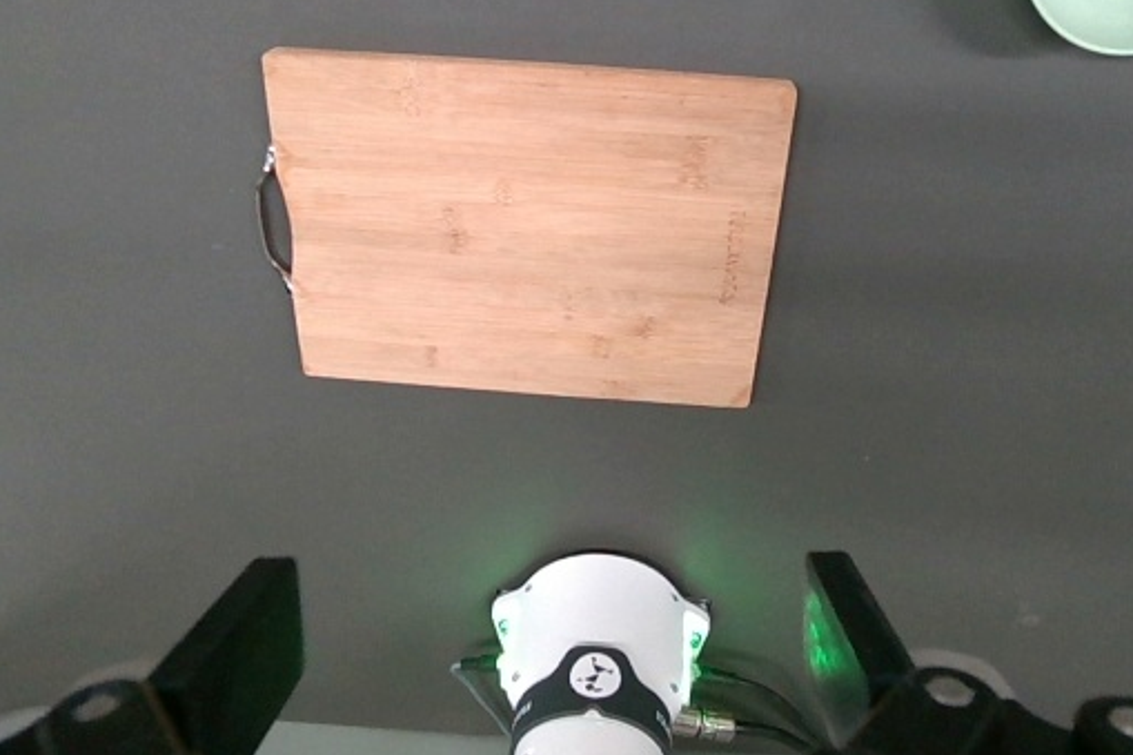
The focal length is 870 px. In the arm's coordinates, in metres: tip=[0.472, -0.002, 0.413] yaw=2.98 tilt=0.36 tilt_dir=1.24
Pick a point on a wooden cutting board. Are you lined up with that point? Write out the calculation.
Wooden cutting board: pixel (521, 228)
Going straight down, the gripper lands at: (633, 98)
Offset right in the picture ≈ -0.074 m
Offset up in the picture ≈ -0.087 m
Picture right, in the arm's axes = (cos(yaw), sin(yaw)) = (cos(2.98), sin(2.98)) = (-0.987, 0.161)
Picture up, in the arm's axes = (-sin(yaw), cos(yaw)) = (-0.161, -0.987)
Move = offset right · picture right + offset up · picture up = -0.074 · (-0.987, 0.161) + (-0.087) · (-0.161, -0.987) = (0.087, 0.074) m
Goal = tip + move = (0.472, -0.002) + (0.087, 0.074) = (0.559, 0.072) m
Length of the move = √(0.087² + 0.074²) = 0.114 m
Lined up (within 0.02 m)? 0.114 ≥ 0.02, so no
